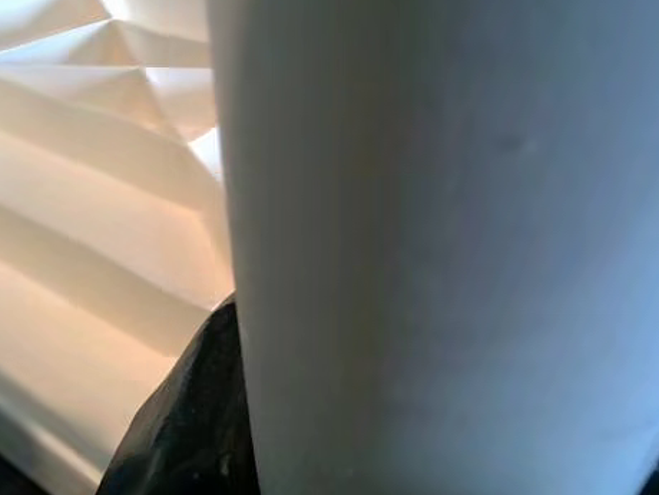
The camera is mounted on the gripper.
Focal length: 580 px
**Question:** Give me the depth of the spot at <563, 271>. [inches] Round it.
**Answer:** 2

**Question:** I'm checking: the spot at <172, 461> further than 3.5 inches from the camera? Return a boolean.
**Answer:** false

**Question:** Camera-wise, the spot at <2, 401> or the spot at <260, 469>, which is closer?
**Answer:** spot at <260, 469>

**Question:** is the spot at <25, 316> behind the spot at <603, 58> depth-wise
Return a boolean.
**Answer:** true

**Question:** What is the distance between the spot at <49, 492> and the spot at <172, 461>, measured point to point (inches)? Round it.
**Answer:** 5

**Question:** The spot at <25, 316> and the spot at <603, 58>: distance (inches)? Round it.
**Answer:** 7

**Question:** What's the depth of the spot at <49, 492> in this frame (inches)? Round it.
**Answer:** 6

